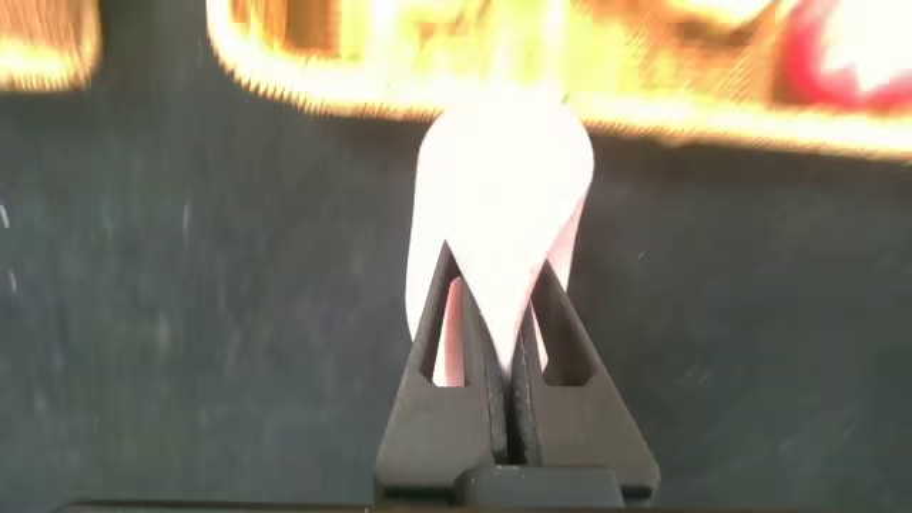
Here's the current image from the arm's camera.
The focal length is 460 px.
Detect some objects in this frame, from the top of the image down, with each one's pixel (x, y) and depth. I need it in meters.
- red object: [850, 54]; 0.190 m
- yellow basket: [627, 70]; 0.234 m

